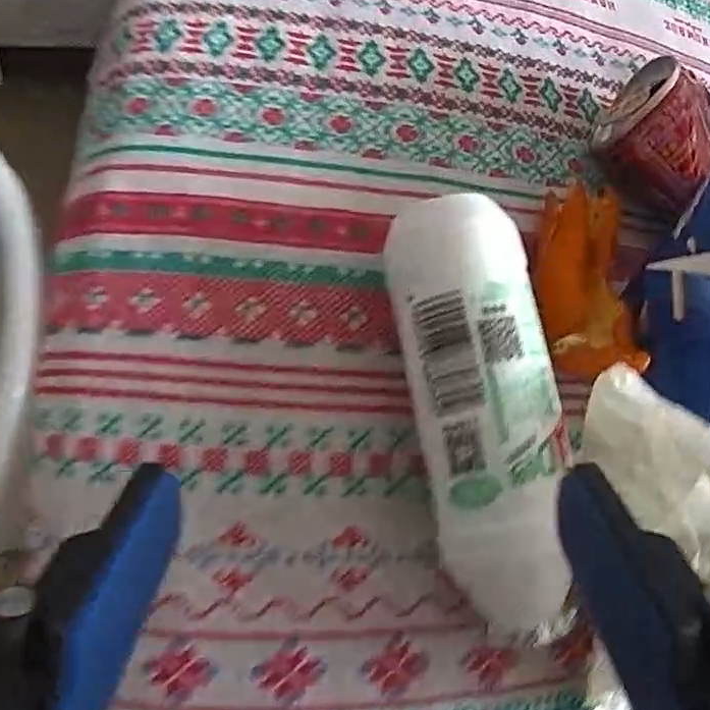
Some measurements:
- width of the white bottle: 35 millimetres
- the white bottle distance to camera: 142 millimetres
